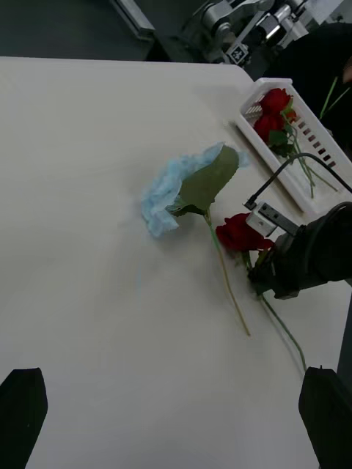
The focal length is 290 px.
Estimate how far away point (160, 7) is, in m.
2.871
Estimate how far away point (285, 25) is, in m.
2.408
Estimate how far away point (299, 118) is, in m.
0.861
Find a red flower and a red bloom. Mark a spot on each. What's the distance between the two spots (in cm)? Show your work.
Red flower: at (276, 100), depth ≈ 73.8 cm
Red bloom: at (263, 126), depth ≈ 74.3 cm
Difference across the image ≈ 7.5 cm
Depth difference = 74.3 − 73.8 = 0.5 cm
Distance = √(difference across the image² + depth difference²) = √(7.5² + 0.5²) = 7.5 cm
